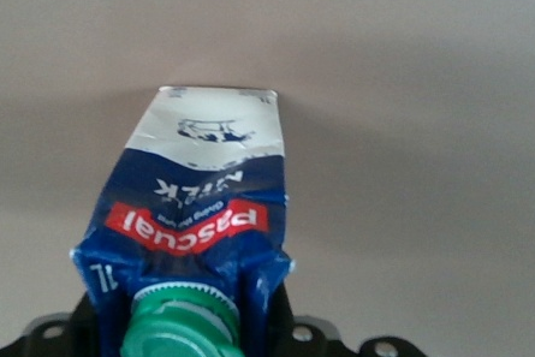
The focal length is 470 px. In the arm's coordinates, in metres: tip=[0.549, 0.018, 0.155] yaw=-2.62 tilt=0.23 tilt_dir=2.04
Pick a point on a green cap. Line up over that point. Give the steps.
Green cap: pixel (184, 349)
Going straight down, the gripper lands at: (193, 294)
Error right in the picture ≈ 0.001 m
Error up in the picture ≈ 0.018 m (as if seen from straight overhead; perspective puts the point's pixel below the landing spot)
Picture right, in the arm's axes = (cos(yaw), sin(yaw)) = (cos(-2.62), sin(-2.62)) = (-0.867, -0.498)
Picture up, in the arm's axes = (-sin(yaw), cos(yaw)) = (0.498, -0.867)
Move = error right · picture right + error up · picture up = 0.001 · (-0.867, -0.498) + 0.018 · (0.498, -0.867) = (0.008, -0.016) m
Goal = tip + move = (0.549, 0.018) + (0.008, -0.016) = (0.557, 0.002) m
Distance to move = √(0.008² + (-0.016)²) = 0.018 m
Lined up already (within 0.02 m)? 0.018 < 0.02, so yes
